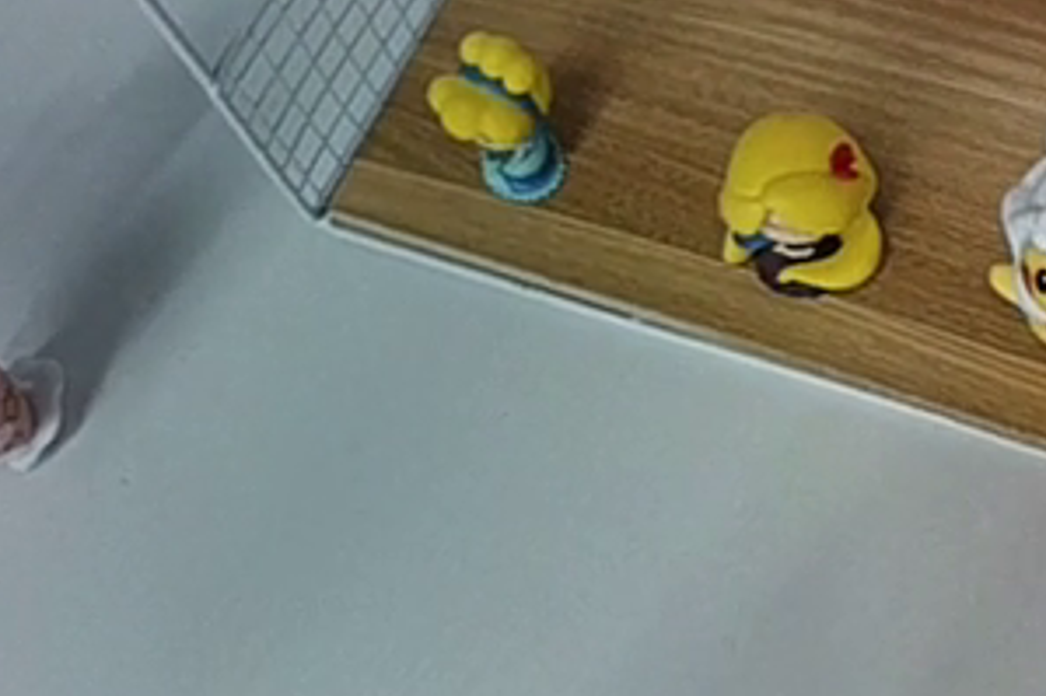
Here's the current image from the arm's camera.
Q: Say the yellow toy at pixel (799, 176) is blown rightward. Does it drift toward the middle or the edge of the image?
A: the edge
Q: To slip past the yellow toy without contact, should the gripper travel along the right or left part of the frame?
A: left
